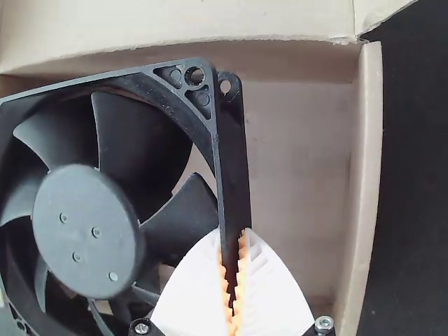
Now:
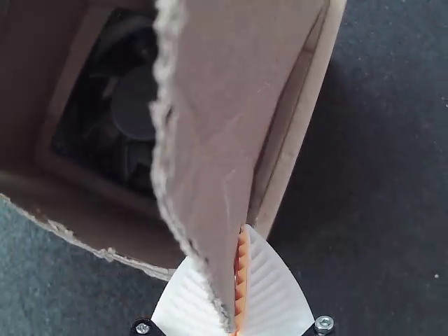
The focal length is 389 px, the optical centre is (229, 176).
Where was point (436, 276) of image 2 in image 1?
out of view
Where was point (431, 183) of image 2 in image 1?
out of view
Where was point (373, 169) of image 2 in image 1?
[437, 183]
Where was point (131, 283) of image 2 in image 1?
out of view
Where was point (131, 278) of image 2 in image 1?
out of view
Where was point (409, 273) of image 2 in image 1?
out of view
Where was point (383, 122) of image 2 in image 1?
[435, 134]
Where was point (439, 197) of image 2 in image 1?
out of view
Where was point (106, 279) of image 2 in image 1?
out of view
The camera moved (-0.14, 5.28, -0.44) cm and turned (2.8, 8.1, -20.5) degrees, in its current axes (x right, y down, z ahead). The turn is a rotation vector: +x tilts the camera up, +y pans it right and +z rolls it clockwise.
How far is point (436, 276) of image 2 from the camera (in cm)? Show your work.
Same point in image 1: out of view, so can't triangulate
Depth by eye ~ 19.2 cm
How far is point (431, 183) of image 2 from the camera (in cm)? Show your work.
Same point in image 1: out of view, so can't triangulate
Depth by eye ~ 19.6 cm
